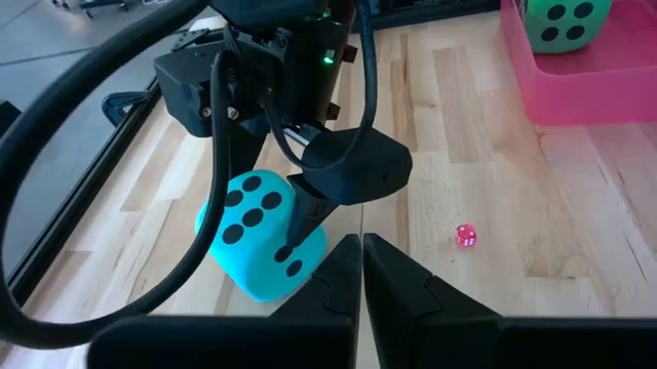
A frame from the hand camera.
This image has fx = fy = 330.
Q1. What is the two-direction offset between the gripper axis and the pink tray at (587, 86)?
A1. right 219 mm, then up 40 mm

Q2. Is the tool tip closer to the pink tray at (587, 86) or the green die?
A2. pink tray

